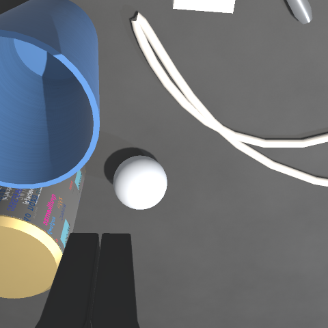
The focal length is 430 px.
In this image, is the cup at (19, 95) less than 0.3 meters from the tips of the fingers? yep
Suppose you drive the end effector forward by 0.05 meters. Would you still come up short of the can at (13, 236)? yep
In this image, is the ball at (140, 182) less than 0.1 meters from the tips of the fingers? nope
